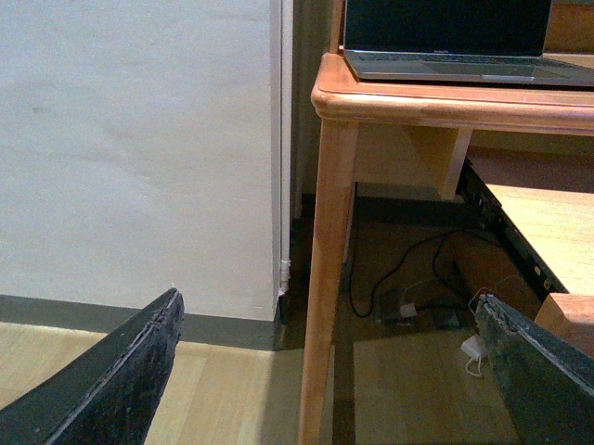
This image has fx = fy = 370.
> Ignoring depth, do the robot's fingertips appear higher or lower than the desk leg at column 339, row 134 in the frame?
Lower.
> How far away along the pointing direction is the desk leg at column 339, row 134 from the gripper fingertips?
Roughly 11.3 in.
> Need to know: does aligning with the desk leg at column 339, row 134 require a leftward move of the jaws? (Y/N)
N
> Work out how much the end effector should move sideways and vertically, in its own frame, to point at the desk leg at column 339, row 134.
Right 1.3 in / down 1.4 in.
